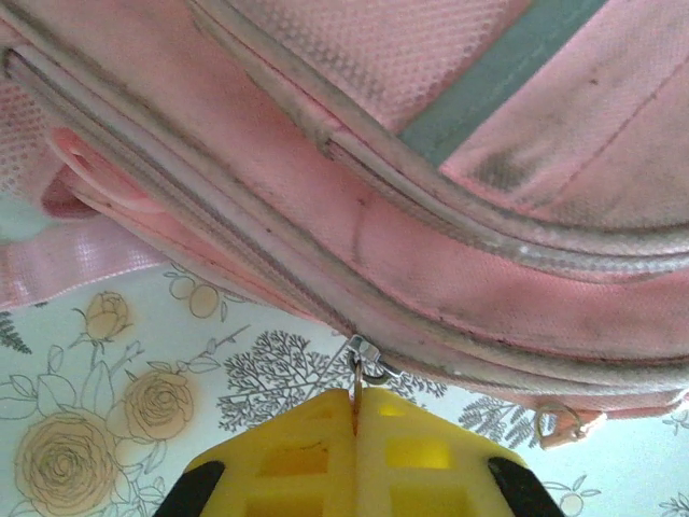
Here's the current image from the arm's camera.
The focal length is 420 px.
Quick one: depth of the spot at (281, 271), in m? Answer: I'd say 0.086 m.
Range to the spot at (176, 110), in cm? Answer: It's roughly 8.2 cm from the lens.
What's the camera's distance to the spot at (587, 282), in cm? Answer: Somewhere near 8.6 cm.
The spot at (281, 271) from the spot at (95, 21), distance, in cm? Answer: Approximately 6.2 cm.
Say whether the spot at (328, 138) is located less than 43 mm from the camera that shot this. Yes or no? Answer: no
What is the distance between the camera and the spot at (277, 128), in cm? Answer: 8.2 cm, roughly.
